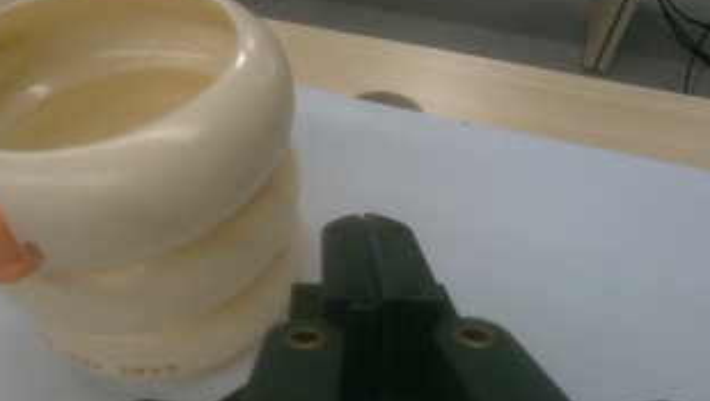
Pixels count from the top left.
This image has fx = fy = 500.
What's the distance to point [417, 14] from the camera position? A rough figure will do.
169cm.
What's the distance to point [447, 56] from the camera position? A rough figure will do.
35cm.
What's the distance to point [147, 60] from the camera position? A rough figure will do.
17cm.
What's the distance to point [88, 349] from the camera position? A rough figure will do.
13cm.
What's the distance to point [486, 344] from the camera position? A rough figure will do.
7cm.
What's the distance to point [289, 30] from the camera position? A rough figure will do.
37cm.
